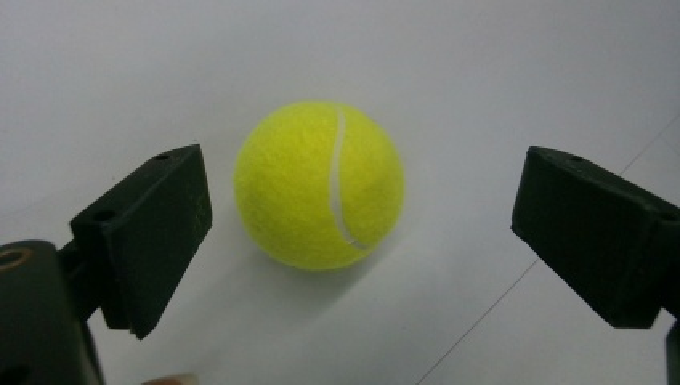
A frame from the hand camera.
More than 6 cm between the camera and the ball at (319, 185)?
Yep.

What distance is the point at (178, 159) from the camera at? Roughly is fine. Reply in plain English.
That's 8 cm.

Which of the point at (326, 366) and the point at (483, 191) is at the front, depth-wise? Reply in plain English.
Should be the point at (326, 366).

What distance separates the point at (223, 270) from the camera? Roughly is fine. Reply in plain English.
Maybe 15 cm.

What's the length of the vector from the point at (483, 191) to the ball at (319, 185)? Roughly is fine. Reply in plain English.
I get 12 cm.

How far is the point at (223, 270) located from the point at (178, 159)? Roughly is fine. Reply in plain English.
I get 8 cm.

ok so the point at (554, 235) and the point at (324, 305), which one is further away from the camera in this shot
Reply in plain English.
The point at (324, 305), I'd say.

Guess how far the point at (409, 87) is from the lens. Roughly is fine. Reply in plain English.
Its depth is about 20 cm.

